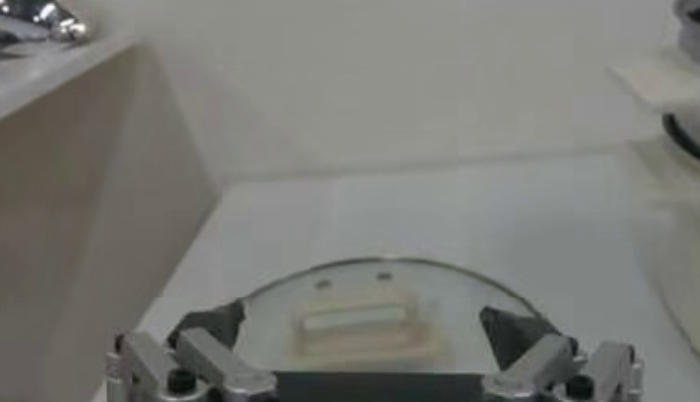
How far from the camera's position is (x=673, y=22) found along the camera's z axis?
62.8 centimetres

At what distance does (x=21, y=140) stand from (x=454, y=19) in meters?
0.58

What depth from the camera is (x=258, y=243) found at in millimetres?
622

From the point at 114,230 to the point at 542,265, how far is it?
1.899 ft

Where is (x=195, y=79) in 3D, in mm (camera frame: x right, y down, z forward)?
(-187, -146, 719)

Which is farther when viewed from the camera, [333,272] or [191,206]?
[191,206]

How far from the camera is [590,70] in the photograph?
659 mm

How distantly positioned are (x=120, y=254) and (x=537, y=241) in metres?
0.57

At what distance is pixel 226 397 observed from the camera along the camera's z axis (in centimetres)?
15.0

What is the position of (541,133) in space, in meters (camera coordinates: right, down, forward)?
(0.219, -0.079, 0.696)

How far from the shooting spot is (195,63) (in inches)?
27.99

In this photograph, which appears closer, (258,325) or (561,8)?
(258,325)

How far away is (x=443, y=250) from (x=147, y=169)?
42.2 centimetres

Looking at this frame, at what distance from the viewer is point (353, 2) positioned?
65.7 centimetres

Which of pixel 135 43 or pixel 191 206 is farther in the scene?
pixel 191 206

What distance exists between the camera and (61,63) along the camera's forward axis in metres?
0.57

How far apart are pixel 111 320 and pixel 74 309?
0.06 metres

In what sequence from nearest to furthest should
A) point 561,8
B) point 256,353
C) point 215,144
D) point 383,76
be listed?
1. point 256,353
2. point 561,8
3. point 383,76
4. point 215,144

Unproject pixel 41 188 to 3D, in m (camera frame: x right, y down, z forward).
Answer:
(-0.422, -0.018, 0.816)

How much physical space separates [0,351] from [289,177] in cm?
59.7

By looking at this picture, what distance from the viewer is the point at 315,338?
0.42 m

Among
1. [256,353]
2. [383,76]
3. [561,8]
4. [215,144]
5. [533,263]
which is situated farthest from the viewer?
[215,144]

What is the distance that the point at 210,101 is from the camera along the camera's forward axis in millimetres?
730
